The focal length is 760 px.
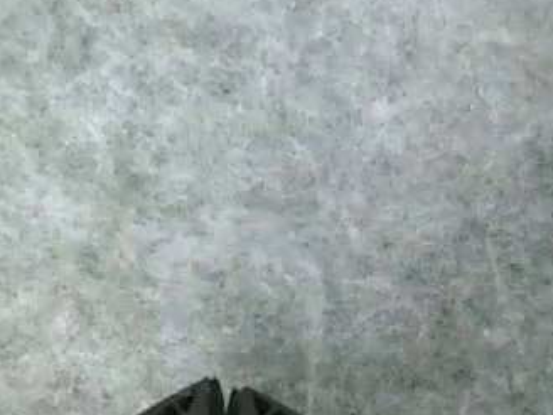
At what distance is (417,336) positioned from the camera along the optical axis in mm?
138

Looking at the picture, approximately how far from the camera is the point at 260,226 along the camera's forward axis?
0.141 m

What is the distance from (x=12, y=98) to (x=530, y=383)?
10.9 centimetres

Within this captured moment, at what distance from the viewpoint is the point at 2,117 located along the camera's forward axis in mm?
143

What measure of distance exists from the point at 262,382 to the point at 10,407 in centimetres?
4.5

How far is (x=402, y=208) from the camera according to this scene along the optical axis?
0.468 feet

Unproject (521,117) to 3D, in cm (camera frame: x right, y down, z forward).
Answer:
(4.7, -1.7, 14.7)

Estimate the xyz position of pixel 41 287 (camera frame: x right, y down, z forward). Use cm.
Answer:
(-4.2, 1.4, 13.7)

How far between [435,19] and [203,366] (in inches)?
3.13

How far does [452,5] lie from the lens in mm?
151

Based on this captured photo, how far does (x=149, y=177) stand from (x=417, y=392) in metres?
0.063

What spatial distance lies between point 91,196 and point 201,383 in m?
0.041

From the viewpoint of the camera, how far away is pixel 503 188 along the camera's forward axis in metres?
0.144

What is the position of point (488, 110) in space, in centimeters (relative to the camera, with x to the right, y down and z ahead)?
(4.0, -1.8, 14.7)

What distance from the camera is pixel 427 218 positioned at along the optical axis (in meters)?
0.143

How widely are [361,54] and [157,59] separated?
0.039 m

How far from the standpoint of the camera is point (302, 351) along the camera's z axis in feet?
0.448

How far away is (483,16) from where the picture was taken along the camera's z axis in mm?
151
